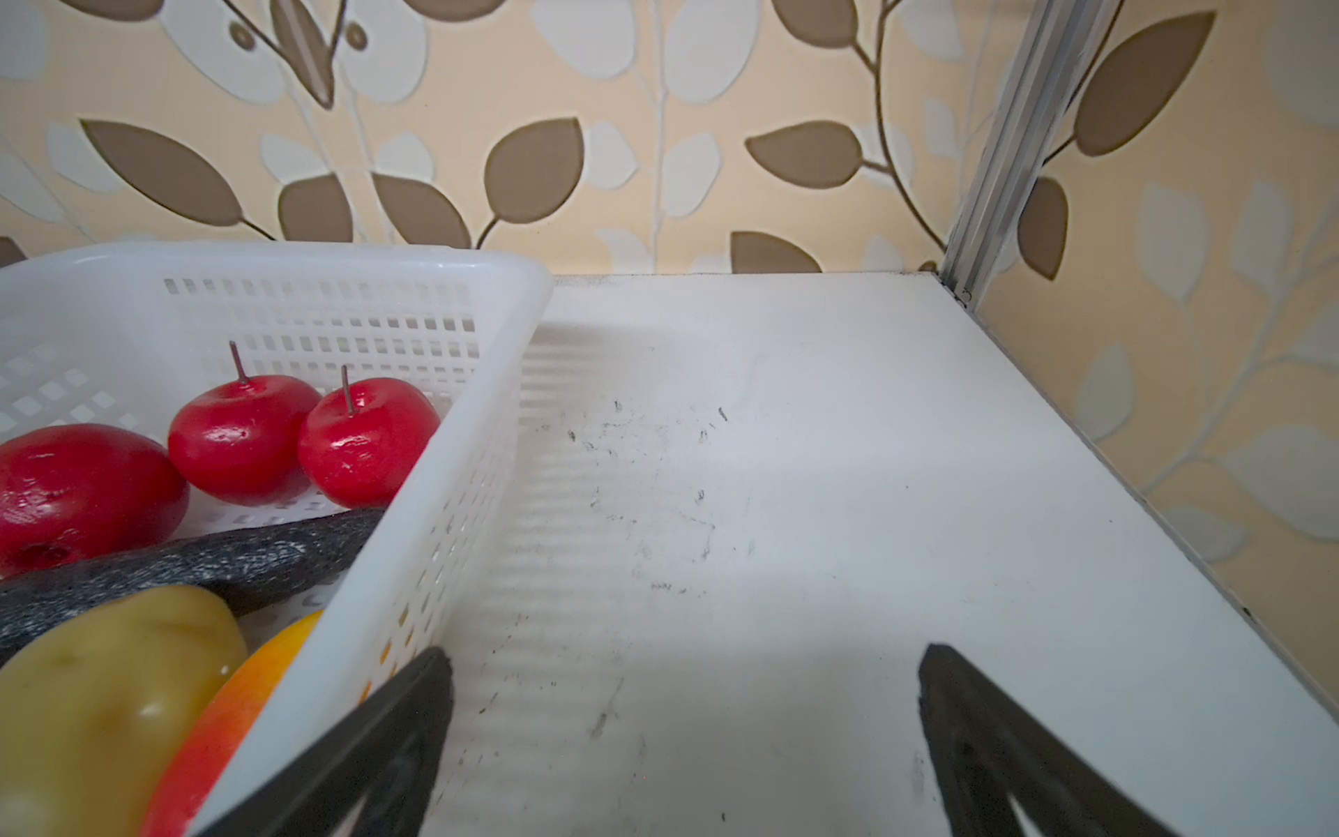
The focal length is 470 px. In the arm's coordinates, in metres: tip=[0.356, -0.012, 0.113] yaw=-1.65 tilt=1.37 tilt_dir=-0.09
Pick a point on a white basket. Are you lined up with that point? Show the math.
White basket: pixel (155, 333)
Spot straight below the gripper: (676, 822)
Error right in the image ≈ -0.282 m
Error up in the image ≈ 0.182 m
Image right, in the arm's axes = (cos(yaw), sin(yaw)) = (cos(-1.65), sin(-1.65)) = (-0.079, -0.997)
Image up, in the arm's axes = (-sin(yaw), cos(yaw)) = (0.997, -0.079)
Move = error right × image right + error up × image up = -0.282 × (-0.079, -0.997) + 0.182 × (0.997, -0.079) = (0.204, 0.267) m
Target = tip + move = (0.356, -0.012) + (0.204, 0.267) = (0.560, 0.255) m
Length of the move = √(0.204² + 0.267²) = 0.336 m
Lined up (within 0.02 m)? 0.336 ≥ 0.02, so no
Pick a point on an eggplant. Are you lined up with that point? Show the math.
Eggplant: pixel (258, 565)
Spot straight below the gripper: (676, 822)
Error right in the image ≈ -0.173 m
Error up in the image ≈ 0.074 m
Image right, in the arm's axes = (cos(yaw), sin(yaw)) = (cos(-1.65), sin(-1.65)) = (-0.079, -0.997)
Image up, in the arm's axes = (-sin(yaw), cos(yaw)) = (0.997, -0.079)
Move = error right × image right + error up × image up = -0.173 × (-0.079, -0.997) + 0.074 × (0.997, -0.079) = (0.087, 0.167) m
Target = tip + move = (0.356, -0.012) + (0.087, 0.167) = (0.443, 0.155) m
Length of the move = √(0.087² + 0.167²) = 0.188 m
Lined up (within 0.02 m)? 0.188 ≥ 0.02, so no
